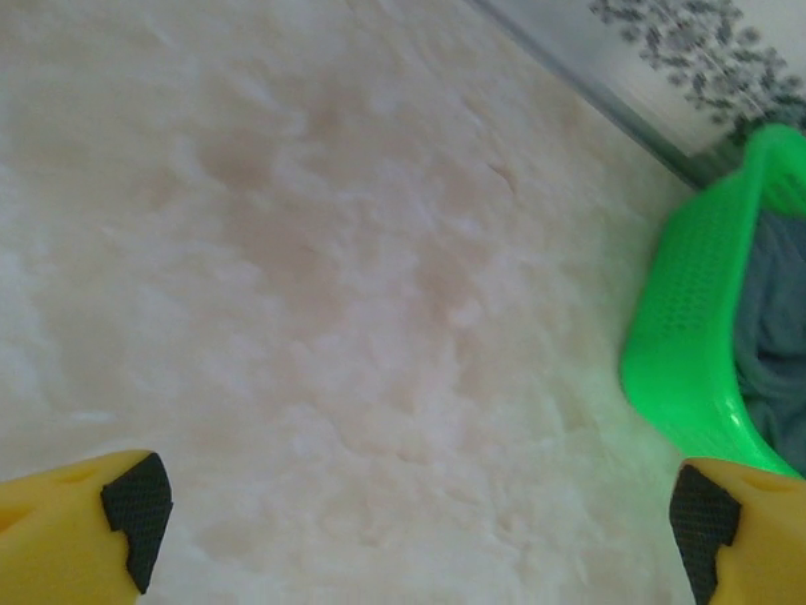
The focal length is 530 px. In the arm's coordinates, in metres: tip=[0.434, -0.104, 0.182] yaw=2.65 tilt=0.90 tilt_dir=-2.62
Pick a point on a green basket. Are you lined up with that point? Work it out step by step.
Green basket: pixel (680, 381)
Going straight down, the gripper lands at: (207, 454)
Offset right in the picture ≈ 0.252 m
Offset up in the picture ≈ 0.041 m
Picture right, in the arm's axes = (cos(yaw), sin(yaw)) = (cos(2.65), sin(2.65)) = (-0.882, 0.472)
Picture up, in the arm's axes = (-sin(yaw), cos(yaw)) = (-0.472, -0.882)
Move = offset right × picture right + offset up × picture up = 0.252 × (-0.882, 0.472) + 0.041 × (-0.472, -0.882) = (-0.242, 0.083) m
Goal = tip + move = (0.434, -0.104) + (-0.242, 0.083) = (0.192, -0.021) m
Distance to move = √((-0.242)² + 0.083²) = 0.256 m
Lined up (within 0.02 m)? 0.256 ≥ 0.02, so no
